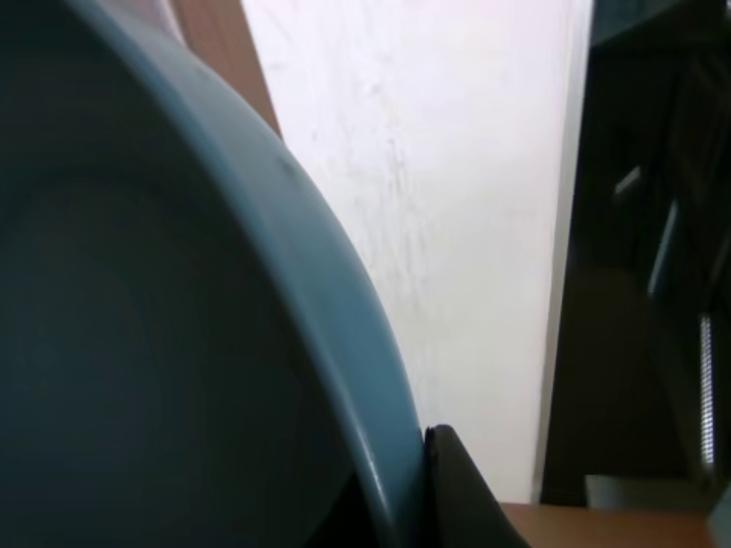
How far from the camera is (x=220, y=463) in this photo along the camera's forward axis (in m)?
0.124

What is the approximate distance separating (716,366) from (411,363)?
1.007m

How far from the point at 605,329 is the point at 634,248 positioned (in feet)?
0.862

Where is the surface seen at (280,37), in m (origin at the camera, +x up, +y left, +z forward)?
(0.265, 0.093, 0.561)

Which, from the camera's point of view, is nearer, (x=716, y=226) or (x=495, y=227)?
(x=495, y=227)

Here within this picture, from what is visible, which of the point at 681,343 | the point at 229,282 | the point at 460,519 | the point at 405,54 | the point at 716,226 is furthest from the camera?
the point at 681,343

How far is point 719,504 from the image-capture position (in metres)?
1.478

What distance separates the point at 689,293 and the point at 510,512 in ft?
2.439

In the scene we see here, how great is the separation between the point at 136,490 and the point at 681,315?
1.439 meters

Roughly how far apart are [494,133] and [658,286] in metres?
0.877

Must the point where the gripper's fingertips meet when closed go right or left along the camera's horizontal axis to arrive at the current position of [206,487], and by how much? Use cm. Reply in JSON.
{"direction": "left", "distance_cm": 4.7}

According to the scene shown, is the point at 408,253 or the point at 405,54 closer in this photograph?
the point at 405,54

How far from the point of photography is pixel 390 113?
0.599m

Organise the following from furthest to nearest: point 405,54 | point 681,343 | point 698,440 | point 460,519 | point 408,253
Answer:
point 698,440 → point 681,343 → point 408,253 → point 405,54 → point 460,519

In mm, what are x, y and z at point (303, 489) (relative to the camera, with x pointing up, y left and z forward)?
(-49, 14, 114)

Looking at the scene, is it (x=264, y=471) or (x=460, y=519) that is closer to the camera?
(x=460, y=519)

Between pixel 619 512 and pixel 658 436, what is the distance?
33.3cm

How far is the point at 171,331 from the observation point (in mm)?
122

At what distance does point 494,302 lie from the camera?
2.578 ft

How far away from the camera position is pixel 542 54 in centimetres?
52.5

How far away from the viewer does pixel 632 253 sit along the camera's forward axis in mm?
1147

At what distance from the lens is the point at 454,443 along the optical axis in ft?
0.273

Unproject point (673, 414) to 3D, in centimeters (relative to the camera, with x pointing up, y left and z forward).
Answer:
(-43.9, -95.9, 145.1)

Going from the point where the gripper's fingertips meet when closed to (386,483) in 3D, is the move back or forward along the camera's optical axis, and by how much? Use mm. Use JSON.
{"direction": "back", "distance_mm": 31}

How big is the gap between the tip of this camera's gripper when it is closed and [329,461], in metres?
0.021

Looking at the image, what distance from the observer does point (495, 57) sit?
535 millimetres

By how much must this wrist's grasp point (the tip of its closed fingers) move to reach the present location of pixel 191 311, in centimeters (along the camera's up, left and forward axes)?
(2.5, 4.7, 2.3)
